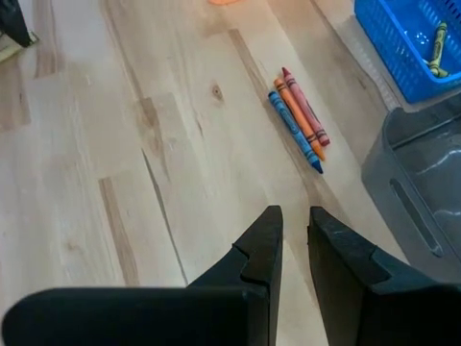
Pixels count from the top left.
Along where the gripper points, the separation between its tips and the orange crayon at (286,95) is 20.6 cm.
